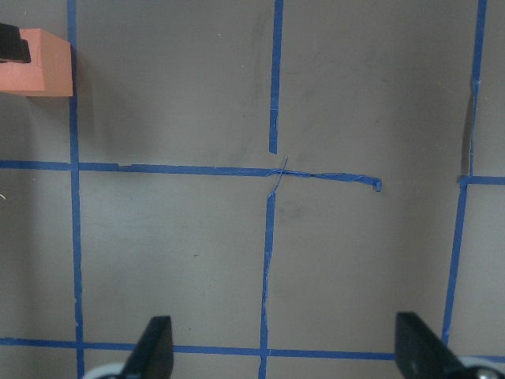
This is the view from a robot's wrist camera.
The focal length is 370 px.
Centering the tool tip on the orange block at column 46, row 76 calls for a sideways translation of 23.2 cm left.
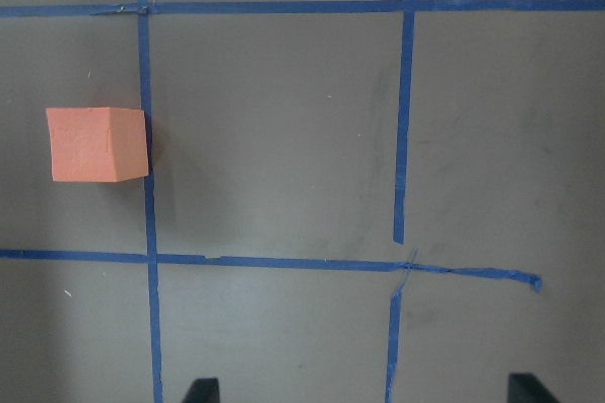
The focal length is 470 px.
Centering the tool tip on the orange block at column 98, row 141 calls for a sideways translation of 20.4 cm left.
